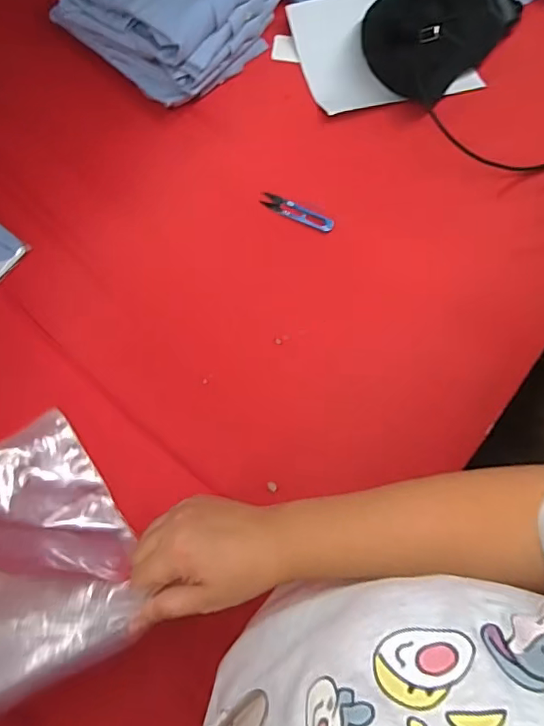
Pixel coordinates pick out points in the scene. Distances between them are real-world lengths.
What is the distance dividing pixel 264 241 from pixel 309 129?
0.635 ft

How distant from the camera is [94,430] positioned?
573 millimetres

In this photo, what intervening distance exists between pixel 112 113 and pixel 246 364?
414mm

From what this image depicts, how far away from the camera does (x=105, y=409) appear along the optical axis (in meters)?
0.58

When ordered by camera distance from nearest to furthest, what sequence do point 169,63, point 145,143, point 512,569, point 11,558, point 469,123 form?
point 512,569 → point 11,558 → point 169,63 → point 145,143 → point 469,123

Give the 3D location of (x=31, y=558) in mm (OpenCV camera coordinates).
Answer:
(-263, 207, 525)

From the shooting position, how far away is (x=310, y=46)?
2.309 feet

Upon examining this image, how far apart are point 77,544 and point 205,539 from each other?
0.23 metres

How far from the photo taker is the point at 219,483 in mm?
586

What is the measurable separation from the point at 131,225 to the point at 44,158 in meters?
0.16

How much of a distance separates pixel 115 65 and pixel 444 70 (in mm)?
492

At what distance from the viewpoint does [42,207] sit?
0.59 meters

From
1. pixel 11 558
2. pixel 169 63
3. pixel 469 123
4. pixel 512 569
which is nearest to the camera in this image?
pixel 512 569

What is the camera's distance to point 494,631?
27.4cm

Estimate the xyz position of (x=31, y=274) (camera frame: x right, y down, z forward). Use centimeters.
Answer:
(-31.3, -11.5, 58.1)

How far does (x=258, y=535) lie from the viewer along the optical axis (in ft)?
1.35

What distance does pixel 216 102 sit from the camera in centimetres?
68.2

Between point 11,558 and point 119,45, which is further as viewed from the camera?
point 119,45

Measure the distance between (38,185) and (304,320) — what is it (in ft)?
1.31

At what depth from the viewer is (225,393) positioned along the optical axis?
608 millimetres

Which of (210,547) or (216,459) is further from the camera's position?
(216,459)

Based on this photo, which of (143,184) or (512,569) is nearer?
(512,569)

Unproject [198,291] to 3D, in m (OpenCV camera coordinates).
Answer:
(-0.099, -0.095, 0.619)
